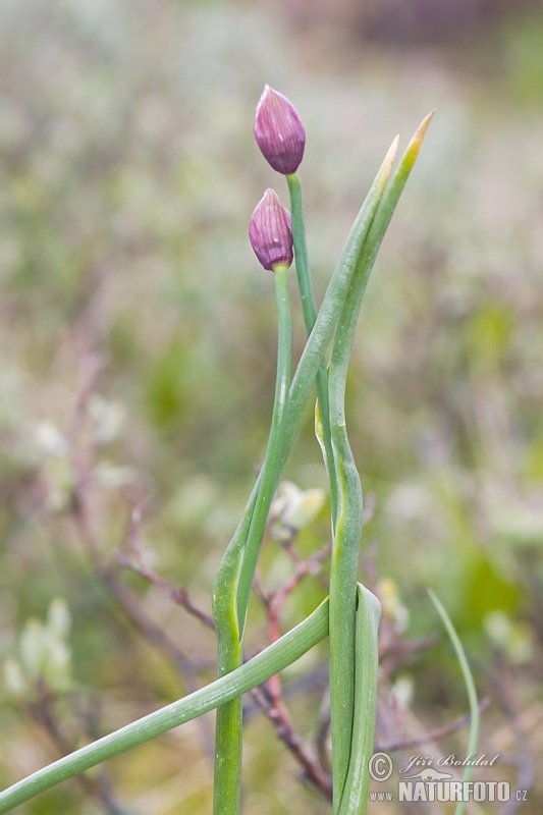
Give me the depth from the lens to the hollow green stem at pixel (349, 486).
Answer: 259 millimetres
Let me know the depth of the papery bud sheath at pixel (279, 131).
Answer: 264 millimetres
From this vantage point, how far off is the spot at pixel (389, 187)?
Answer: 249 millimetres
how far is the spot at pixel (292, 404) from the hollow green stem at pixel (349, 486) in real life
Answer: 21 millimetres
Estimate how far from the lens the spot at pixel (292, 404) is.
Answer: 256 millimetres
